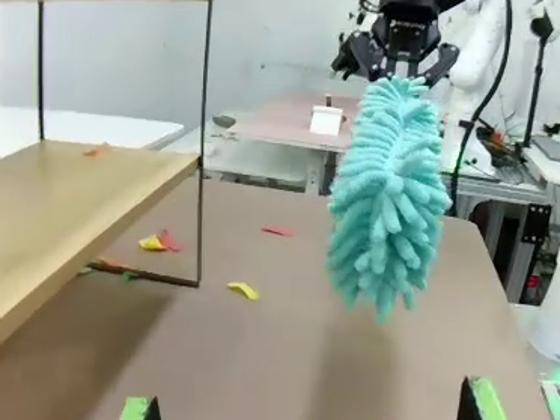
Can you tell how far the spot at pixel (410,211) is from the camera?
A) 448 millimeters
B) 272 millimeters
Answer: B
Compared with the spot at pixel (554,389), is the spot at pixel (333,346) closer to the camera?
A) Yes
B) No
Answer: A
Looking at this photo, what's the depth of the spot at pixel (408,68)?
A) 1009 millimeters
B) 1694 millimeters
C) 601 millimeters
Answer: C
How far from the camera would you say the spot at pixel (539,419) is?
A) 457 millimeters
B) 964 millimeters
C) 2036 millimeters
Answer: A
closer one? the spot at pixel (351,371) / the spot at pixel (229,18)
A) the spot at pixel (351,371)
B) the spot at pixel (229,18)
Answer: A
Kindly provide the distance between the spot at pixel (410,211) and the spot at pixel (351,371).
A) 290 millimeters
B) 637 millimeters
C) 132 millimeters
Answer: A
